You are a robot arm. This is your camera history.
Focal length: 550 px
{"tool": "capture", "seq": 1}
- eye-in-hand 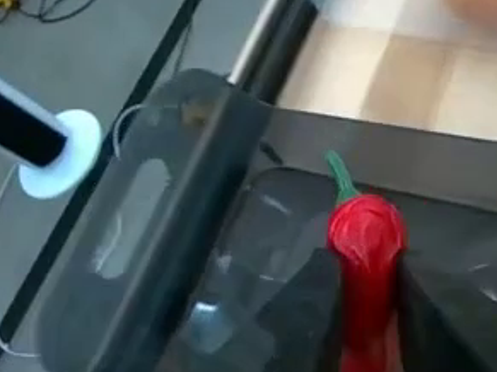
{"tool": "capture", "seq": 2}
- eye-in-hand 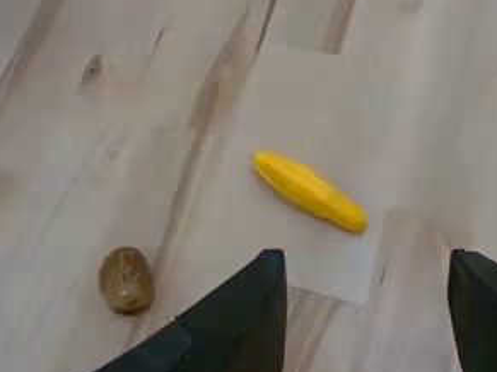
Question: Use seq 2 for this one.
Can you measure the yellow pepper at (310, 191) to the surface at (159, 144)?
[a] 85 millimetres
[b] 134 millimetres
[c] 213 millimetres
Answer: [a]

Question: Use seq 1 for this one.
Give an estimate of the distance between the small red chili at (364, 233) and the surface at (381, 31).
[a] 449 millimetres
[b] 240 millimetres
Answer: [b]

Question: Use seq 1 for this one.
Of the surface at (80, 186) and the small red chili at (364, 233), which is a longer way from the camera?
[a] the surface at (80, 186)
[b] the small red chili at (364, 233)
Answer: [a]

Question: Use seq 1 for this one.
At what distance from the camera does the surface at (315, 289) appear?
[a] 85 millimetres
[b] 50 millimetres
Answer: [a]

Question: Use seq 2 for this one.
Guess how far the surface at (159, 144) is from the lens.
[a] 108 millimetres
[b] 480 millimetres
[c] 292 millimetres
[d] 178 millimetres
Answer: [c]

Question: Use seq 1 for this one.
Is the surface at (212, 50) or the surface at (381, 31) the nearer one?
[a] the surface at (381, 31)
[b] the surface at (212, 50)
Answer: [a]

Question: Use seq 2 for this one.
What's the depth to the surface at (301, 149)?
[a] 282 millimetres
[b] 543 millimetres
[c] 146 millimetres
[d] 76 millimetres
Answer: [a]

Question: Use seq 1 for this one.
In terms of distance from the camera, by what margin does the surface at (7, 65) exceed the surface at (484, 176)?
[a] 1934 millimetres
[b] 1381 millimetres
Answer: [a]

